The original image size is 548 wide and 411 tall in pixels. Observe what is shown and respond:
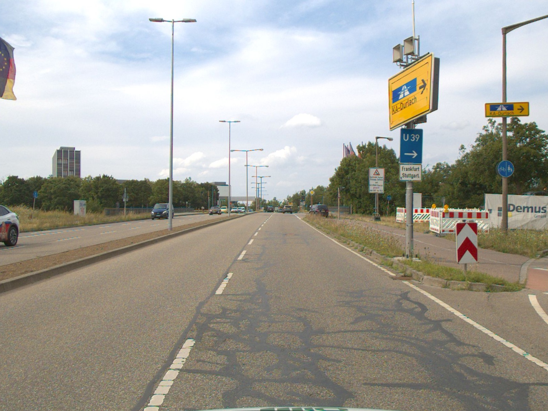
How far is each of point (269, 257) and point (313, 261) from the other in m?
1.48

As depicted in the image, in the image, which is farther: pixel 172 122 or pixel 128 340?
pixel 172 122

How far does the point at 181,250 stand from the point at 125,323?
421 inches

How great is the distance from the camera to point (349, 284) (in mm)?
10452

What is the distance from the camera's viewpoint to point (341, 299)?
29.3 feet

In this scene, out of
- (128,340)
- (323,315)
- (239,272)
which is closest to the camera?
(128,340)

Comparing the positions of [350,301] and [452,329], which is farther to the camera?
[350,301]

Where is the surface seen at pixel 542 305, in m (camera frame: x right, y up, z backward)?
(4.23, -1.51, -8.72)

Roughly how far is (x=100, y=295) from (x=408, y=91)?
945 cm

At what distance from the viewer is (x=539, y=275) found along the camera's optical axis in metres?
12.6

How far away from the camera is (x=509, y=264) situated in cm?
1489

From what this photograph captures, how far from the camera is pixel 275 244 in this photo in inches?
814

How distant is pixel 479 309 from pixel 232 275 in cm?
509

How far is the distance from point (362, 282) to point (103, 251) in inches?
304

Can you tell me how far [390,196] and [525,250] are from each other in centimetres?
5316

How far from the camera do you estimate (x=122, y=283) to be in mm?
10370

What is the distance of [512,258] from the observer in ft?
55.0

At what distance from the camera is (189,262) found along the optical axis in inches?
559

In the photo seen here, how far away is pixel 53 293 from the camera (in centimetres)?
914

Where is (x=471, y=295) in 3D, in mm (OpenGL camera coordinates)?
(3426, -1488, -9585)

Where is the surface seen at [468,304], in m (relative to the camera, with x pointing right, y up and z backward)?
(3.03, -1.47, -8.63)

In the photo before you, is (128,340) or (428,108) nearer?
(128,340)

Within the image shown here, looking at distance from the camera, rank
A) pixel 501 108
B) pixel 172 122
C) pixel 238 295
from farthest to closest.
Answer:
pixel 172 122 > pixel 501 108 > pixel 238 295
